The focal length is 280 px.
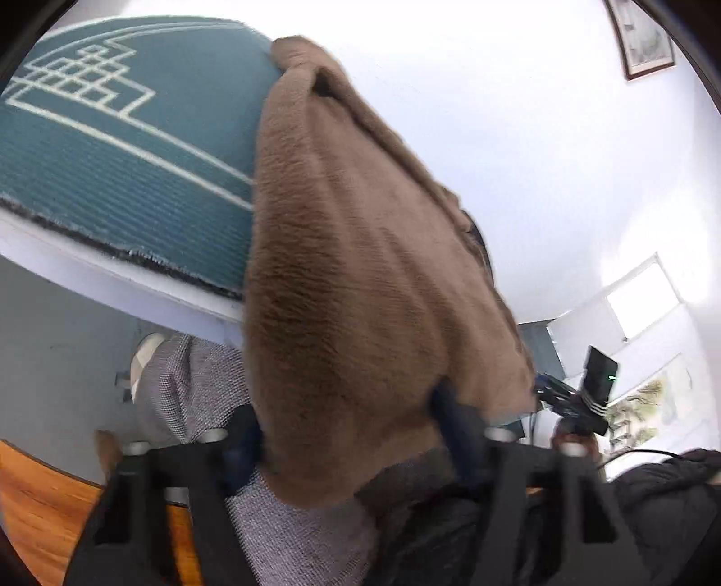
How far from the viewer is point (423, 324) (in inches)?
3.78

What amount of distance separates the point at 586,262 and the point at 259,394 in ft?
7.557

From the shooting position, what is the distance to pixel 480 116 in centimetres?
64.8

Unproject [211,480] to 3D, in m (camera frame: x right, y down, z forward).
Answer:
(-0.039, 0.045, 0.055)

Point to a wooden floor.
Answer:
[31,504]

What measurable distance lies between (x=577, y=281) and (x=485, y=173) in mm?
1696

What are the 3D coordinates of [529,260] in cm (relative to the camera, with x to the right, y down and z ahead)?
(100.8, -29.3, 139.9)

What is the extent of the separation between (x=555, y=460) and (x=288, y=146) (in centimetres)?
13.8

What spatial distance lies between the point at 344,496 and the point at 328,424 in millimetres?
39

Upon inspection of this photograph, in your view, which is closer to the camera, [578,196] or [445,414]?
[445,414]

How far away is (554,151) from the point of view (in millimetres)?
757

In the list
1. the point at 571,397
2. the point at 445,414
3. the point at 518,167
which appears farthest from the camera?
the point at 518,167

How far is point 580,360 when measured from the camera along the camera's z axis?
2197mm

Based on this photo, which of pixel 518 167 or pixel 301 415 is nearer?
pixel 301 415

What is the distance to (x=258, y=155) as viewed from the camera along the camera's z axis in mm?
83

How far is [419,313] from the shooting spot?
0.315ft

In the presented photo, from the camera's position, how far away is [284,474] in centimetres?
7.2

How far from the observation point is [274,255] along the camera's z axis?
6.5cm
